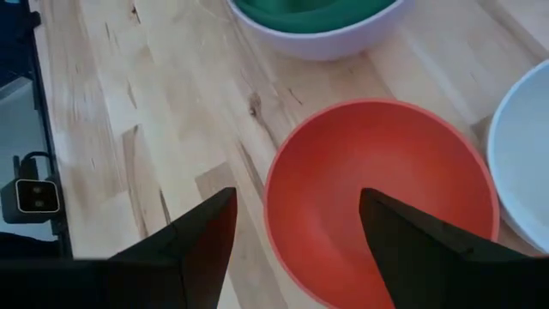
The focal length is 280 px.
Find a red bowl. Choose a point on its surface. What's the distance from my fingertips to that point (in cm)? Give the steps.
Where the fingertips would meet: at (301, 202), depth ≈ 10.9 cm
Red bowl: at (376, 142), depth ≈ 24.1 cm
Forward = object depth - fingertip depth = 24.1 - 10.9 = 13.2 cm
Right of the fingertips ≈ 7.7 cm
Down from the fingertips ≈ -2.9 cm
Distance = √(forward² + right² + down²) = √(13.2² + 7.7² + (-2.9)²) = 15.6 cm
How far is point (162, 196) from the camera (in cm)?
32.5
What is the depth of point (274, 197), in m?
0.22
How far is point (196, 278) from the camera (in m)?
0.07
